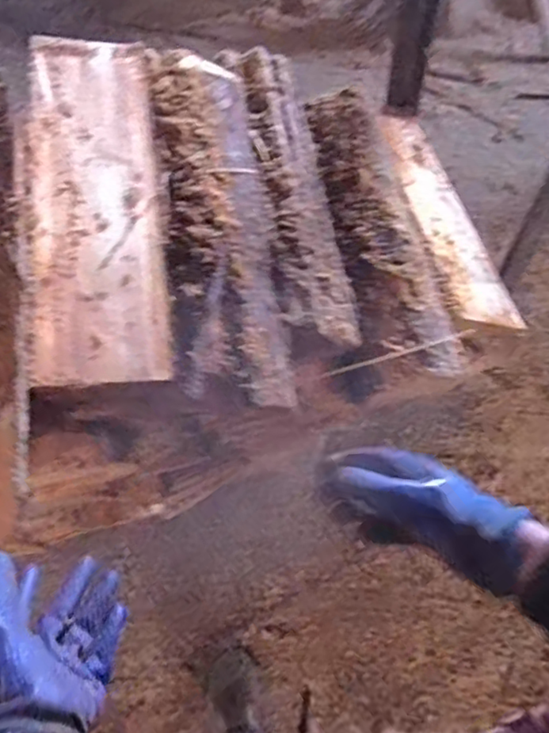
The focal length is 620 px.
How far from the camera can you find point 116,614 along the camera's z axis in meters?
0.543

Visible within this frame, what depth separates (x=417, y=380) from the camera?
0.819 metres

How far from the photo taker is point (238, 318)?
695mm

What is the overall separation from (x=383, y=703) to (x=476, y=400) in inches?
25.00

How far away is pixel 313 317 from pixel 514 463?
2.729ft

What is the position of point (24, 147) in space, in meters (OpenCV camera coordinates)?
(-0.290, -0.253, 0.695)

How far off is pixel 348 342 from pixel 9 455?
1.316 ft

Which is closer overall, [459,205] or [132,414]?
[132,414]

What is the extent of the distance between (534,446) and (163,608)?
853 millimetres

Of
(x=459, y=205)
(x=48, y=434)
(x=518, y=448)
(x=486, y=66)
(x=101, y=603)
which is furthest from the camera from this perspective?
(x=486, y=66)

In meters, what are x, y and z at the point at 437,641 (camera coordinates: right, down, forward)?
(0.311, 0.521, 1.262)

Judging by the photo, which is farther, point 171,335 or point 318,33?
point 318,33

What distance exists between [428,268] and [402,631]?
0.747m

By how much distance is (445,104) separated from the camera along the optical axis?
177.9 centimetres

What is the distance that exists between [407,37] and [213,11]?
3.993ft

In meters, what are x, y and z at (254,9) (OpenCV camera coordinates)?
(-0.065, -1.173, 1.946)

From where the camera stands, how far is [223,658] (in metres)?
1.229

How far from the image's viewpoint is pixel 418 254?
0.891 meters

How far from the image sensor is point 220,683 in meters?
1.213

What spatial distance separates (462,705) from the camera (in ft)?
4.037

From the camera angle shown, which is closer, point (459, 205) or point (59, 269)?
point (59, 269)

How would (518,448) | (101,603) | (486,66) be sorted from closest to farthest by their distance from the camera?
(101,603) < (518,448) < (486,66)

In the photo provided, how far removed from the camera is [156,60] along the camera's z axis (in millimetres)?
803
